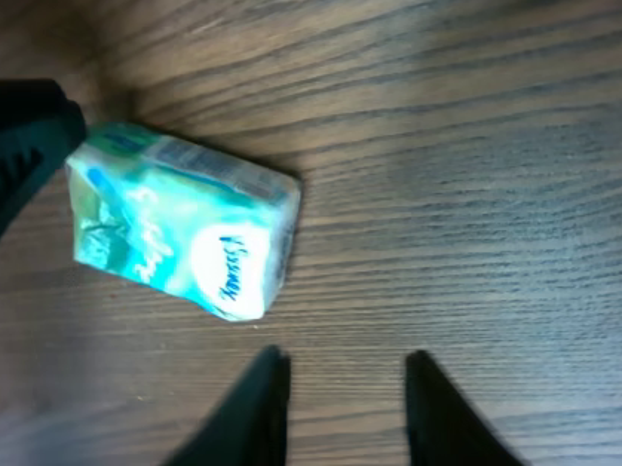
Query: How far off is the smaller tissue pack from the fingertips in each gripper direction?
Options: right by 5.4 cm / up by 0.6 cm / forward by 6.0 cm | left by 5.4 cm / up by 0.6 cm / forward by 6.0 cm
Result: left by 5.4 cm / up by 0.6 cm / forward by 6.0 cm
